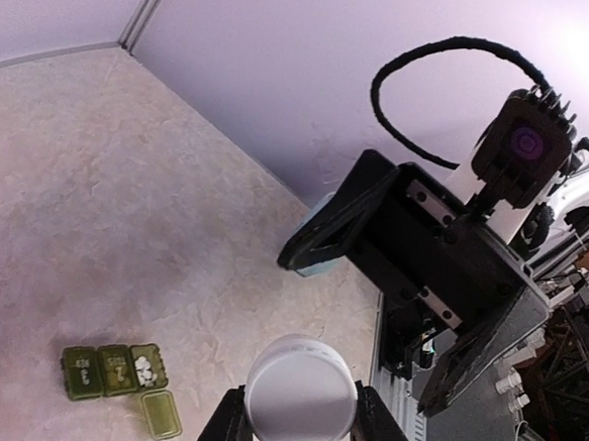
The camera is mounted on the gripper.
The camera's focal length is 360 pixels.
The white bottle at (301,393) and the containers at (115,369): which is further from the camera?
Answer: containers
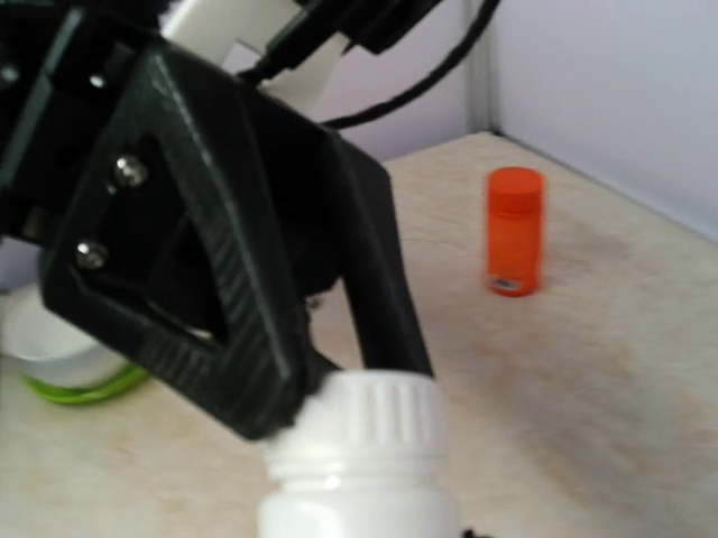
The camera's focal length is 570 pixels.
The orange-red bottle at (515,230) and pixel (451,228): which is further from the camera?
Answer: pixel (451,228)
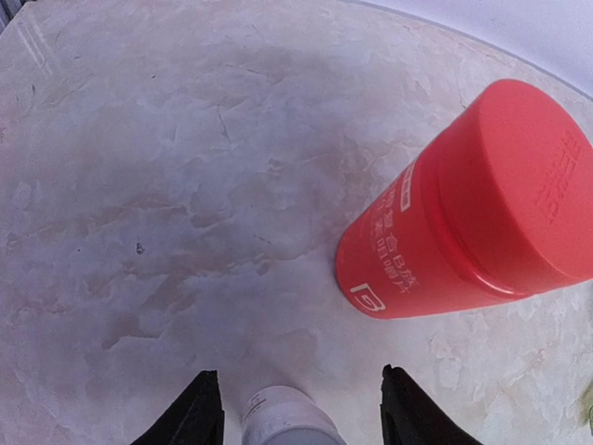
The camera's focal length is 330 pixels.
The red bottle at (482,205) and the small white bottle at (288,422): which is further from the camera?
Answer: small white bottle
